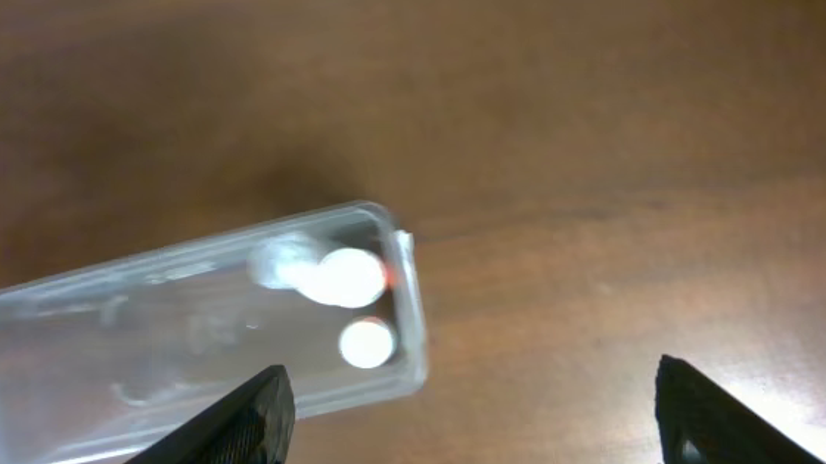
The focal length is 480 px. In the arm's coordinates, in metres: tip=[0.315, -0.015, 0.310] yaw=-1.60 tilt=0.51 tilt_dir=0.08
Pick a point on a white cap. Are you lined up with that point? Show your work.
White cap: pixel (365, 342)
Where the gripper would land: (478, 287)
Error right in the picture ≈ -0.070 m
Error up in the picture ≈ -0.028 m
Picture right, in the arm's axes = (cos(yaw), sin(yaw)) = (cos(-1.60), sin(-1.60)) = (-0.029, -1.000)
Picture up, in the arm's axes = (-sin(yaw), cos(yaw)) = (1.000, -0.029)
Move = error right * picture right + error up * picture up = -0.070 * (-0.029, -1.000) + (-0.028) * (1.000, -0.029) = (-0.026, 0.071) m
New position = tip + move = (0.315, -0.015) + (-0.026, 0.071) = (0.289, 0.056) m
Length of the move = sqrt((-0.026)^2 + 0.071^2) = 0.076 m
Lined up (within 0.02 m)? 0.076 >= 0.02, so no
